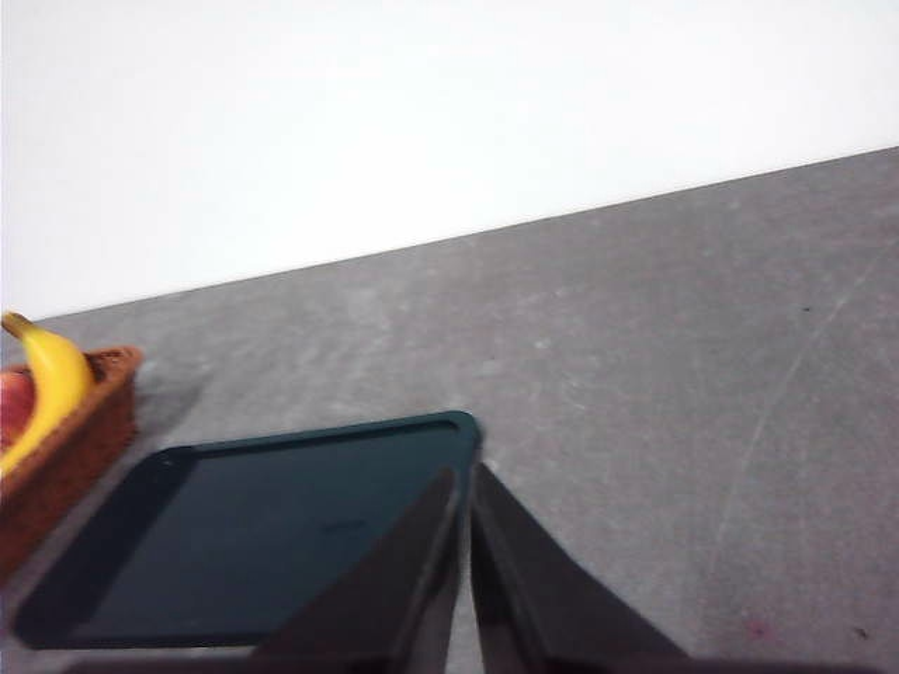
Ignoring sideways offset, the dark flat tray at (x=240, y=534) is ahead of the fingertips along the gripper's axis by 21.3 centimeters.
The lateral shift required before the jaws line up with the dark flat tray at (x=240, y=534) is 13.4 centimeters left.
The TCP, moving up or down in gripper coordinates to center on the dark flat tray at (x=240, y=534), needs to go 18.1 centimeters down.
